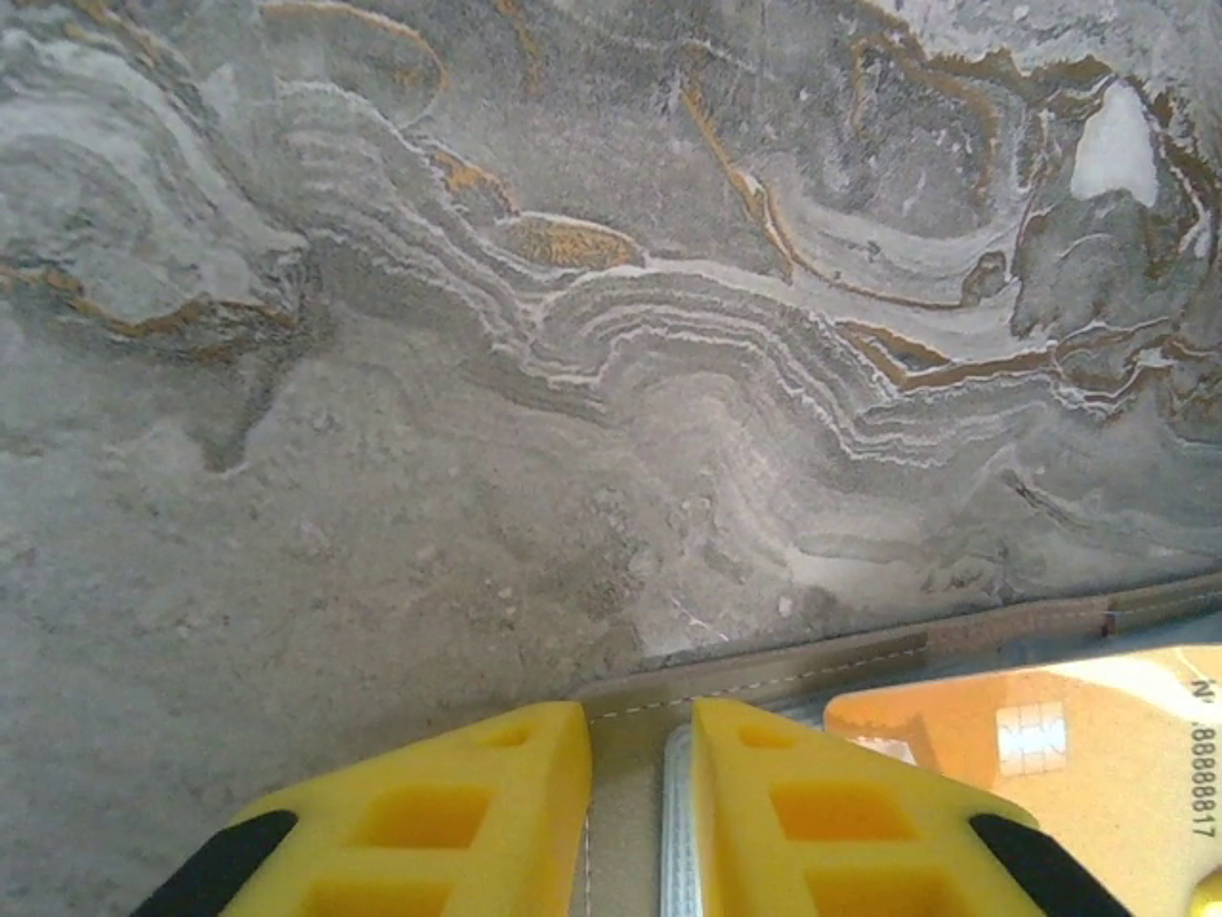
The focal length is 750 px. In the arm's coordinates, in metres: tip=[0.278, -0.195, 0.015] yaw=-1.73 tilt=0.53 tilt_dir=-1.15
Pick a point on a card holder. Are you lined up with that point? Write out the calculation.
Card holder: at (898, 654)
Spot straight below the gripper: (618, 728)
Error right in the image ≈ 0.047 m
Error up in the image ≈ 0.002 m
Image right, in the arm's axes = (cos(yaw), sin(yaw)) = (cos(-1.73), sin(-1.73)) = (-0.159, -0.987)
Image up, in the arm's axes = (-sin(yaw), cos(yaw)) = (0.987, -0.159)
Move = error right × image right + error up × image up = 0.047 × (-0.159, -0.987) + 0.002 × (0.987, -0.159) = (-0.005, -0.047) m
New position = tip + move = (0.278, -0.195) + (-0.005, -0.047) = (0.273, -0.242) m
Distance to move = √((-0.005)² + (-0.047)²) = 0.047 m
Lined up (within 0.02 m)? 0.047 ≥ 0.02, so no
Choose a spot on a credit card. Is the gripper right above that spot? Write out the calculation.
Credit card: at (1032, 763)
Spot straight below the gripper: (618, 728)
Error right in the image ≈ 0.056 m
Error up in the image ≈ -0.010 m
Image right, in the arm's axes = (cos(yaw), sin(yaw)) = (cos(-1.73), sin(-1.73)) = (-0.159, -0.987)
Image up, in the arm's axes = (-sin(yaw), cos(yaw)) = (0.987, -0.159)
Move = error right × image right + error up × image up = 0.056 × (-0.159, -0.987) + (-0.010) × (0.987, -0.159) = (-0.019, -0.054) m
New position = tip + move = (0.278, -0.195) + (-0.019, -0.054) = (0.259, -0.249) m
Distance to move = √((-0.019)² + (-0.054)²) = 0.057 m
Lined up (within 0.02 m)? 0.057 ≥ 0.02, so no
